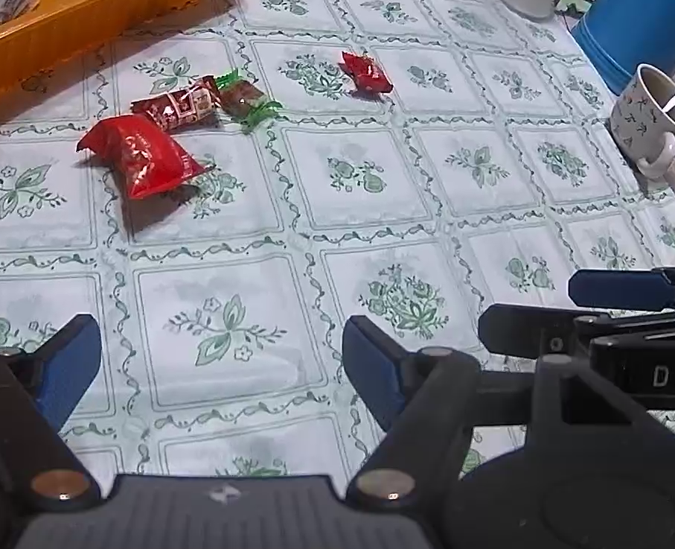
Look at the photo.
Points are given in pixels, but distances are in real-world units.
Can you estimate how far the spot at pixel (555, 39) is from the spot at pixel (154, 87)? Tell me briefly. Close to 43.9 cm.
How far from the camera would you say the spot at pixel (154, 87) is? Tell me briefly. It's about 31.8 cm away.
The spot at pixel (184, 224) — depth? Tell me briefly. It's roughly 28.2 cm from the lens.
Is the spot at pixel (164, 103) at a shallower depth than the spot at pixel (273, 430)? no
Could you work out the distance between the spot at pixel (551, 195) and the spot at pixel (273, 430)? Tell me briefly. 27.4 cm
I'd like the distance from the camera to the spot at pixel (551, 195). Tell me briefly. About 39.9 cm.
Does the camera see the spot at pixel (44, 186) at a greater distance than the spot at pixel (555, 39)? no
